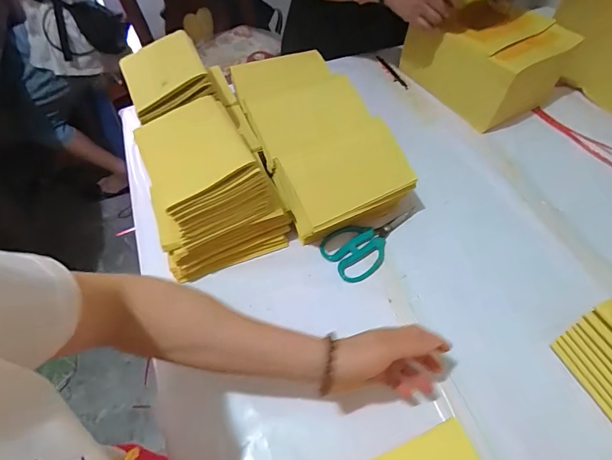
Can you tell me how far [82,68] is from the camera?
1432mm

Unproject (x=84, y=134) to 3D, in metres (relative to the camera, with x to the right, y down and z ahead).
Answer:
(-0.958, -0.412, 1.709)

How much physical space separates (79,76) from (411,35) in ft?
4.065

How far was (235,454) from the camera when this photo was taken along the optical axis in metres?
0.426

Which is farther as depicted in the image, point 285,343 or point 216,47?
point 216,47

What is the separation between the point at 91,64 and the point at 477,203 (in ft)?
4.722

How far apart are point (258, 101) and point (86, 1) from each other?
103.9 centimetres

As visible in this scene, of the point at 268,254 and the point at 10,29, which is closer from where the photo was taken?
the point at 268,254

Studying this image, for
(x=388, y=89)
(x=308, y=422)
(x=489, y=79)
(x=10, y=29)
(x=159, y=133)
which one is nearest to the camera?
(x=308, y=422)

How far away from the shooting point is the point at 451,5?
648mm

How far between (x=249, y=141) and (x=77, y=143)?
1.422 metres

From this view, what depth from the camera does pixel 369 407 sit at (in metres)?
0.445

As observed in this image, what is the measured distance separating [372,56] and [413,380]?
2.353ft

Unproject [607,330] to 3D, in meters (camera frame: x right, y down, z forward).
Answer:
(0.319, 0.106, 0.418)

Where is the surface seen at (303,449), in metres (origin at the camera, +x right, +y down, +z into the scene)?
(-0.003, 0.237, 0.428)

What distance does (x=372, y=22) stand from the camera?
2.490 ft

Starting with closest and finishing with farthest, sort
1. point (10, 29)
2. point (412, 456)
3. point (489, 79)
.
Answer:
point (412, 456), point (489, 79), point (10, 29)

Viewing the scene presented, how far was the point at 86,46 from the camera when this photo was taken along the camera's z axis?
139.9 centimetres

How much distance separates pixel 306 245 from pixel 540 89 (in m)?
0.565

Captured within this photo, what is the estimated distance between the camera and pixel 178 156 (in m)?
0.577

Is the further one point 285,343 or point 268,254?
point 268,254

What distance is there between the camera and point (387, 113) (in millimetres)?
757

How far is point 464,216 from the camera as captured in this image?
59.1 centimetres
